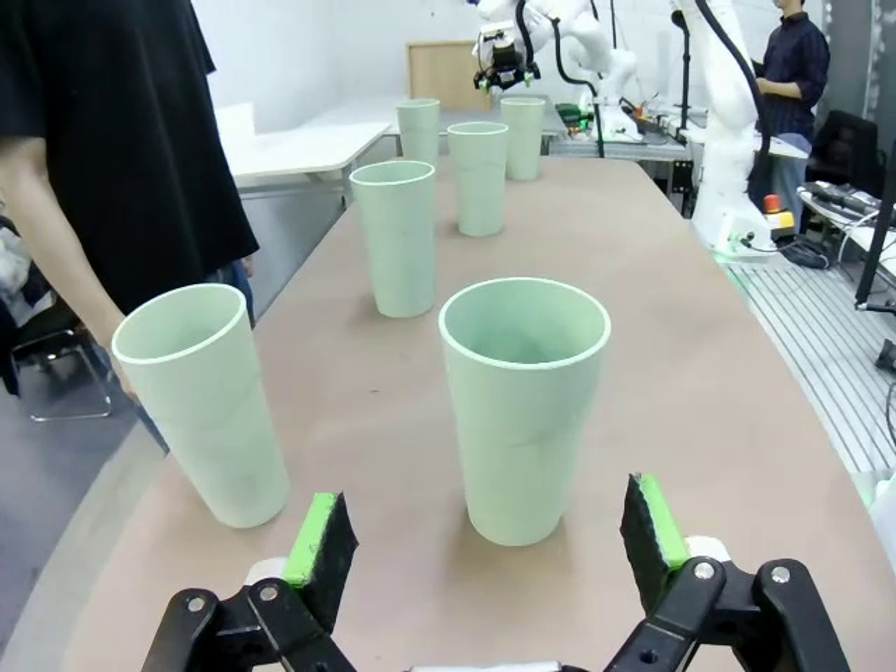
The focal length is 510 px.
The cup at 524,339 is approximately 7.2 centimetres in width.
